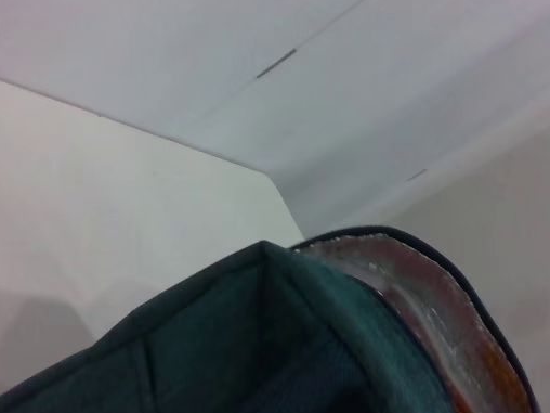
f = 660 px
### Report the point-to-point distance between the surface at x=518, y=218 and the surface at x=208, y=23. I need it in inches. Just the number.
42.1

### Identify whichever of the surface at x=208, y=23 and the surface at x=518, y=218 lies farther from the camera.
surface at x=518, y=218

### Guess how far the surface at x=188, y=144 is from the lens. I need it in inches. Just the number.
25.6

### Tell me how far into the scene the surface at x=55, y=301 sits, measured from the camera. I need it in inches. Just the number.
14.2

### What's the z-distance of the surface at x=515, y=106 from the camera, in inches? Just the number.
43.1

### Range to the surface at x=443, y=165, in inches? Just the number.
48.6

